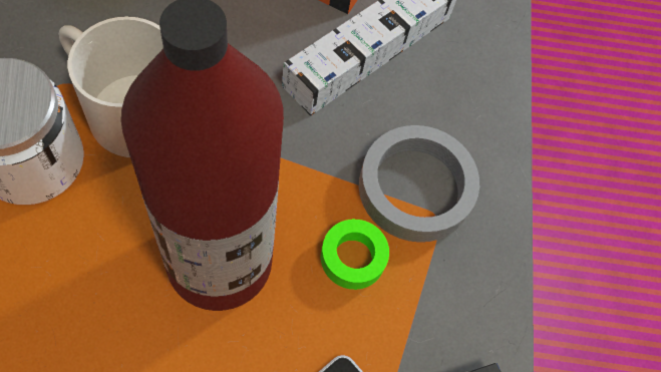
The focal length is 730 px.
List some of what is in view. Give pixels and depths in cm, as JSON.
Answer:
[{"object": "bottle", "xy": [207, 156], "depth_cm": 36.8}, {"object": "jar", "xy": [13, 130], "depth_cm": 53.0}, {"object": "box", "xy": [368, 40], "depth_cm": 66.9}]

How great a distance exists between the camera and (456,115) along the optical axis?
2.264ft

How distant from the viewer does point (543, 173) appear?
170.0 cm

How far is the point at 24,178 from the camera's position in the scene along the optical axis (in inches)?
22.21

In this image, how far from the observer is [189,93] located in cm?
34.6

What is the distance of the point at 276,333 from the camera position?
0.584 meters

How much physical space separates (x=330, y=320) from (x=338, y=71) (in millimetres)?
218

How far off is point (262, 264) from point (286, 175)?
0.407 feet

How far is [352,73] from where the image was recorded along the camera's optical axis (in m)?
0.668

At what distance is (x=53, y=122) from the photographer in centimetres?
54.9

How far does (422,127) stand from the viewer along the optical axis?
652 millimetres

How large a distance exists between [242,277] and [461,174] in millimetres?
225

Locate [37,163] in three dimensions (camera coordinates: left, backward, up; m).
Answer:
(0.225, -0.555, 0.017)

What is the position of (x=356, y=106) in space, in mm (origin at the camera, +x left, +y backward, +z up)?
(-24, -684, 74)
